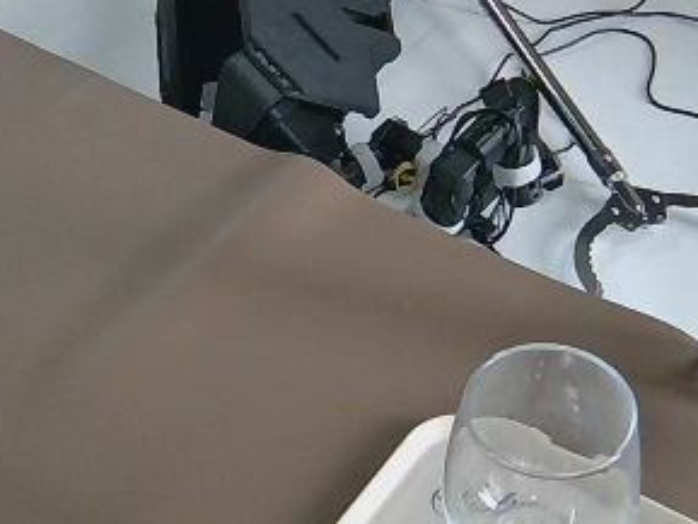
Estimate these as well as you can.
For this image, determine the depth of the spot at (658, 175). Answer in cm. 98.0 cm
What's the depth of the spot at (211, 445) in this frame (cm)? 66.3 cm
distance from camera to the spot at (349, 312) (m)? 0.737 m
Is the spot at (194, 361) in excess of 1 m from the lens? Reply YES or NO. NO
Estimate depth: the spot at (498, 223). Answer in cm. 92.1 cm
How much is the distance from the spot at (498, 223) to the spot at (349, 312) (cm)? 23.0 cm
